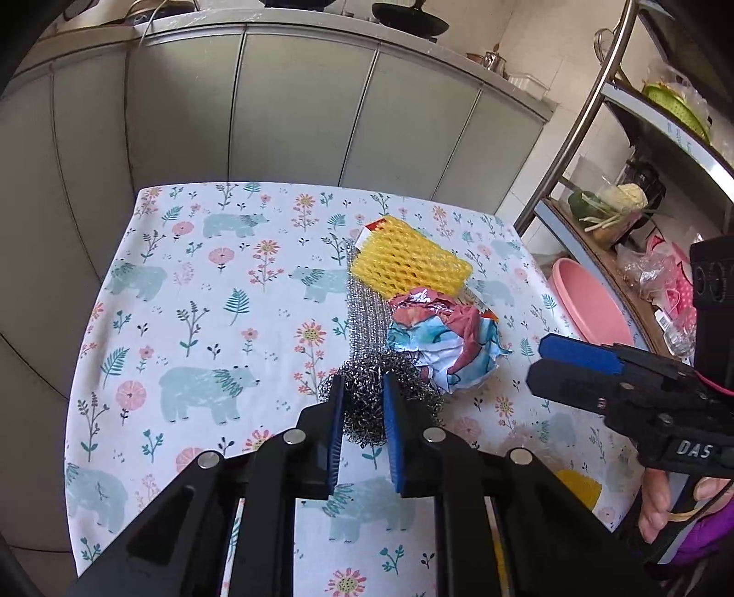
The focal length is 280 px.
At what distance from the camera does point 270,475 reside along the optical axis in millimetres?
61

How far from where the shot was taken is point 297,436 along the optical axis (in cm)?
7.7

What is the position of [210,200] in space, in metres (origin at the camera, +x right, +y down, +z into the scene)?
(-0.163, -0.118, 0.250)

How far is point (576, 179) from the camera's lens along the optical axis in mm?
478

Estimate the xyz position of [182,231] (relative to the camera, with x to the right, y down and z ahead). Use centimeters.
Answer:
(-17.4, -7.7, 22.1)

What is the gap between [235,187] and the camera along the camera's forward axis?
264 mm

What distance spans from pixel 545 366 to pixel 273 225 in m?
0.252

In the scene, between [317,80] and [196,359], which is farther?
[317,80]

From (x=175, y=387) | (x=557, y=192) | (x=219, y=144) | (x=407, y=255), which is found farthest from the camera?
(x=219, y=144)

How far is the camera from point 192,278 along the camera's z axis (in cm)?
19.4

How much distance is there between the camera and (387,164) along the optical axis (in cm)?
92.8

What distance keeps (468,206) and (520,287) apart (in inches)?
39.14

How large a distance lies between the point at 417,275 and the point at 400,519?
0.535ft

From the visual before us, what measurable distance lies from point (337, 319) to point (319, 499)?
0.153m

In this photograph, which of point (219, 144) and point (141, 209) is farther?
point (219, 144)

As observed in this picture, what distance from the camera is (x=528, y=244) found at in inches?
41.39

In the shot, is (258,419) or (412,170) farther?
(412,170)

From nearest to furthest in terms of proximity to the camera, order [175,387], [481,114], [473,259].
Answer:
[175,387] → [473,259] → [481,114]

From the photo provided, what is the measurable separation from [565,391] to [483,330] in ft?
0.202

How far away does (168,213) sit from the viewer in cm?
22.7

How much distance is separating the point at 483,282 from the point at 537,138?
1115 mm

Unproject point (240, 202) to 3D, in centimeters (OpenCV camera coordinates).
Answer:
(-13.1, -11.5, 26.1)

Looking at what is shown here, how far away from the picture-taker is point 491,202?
115.7cm
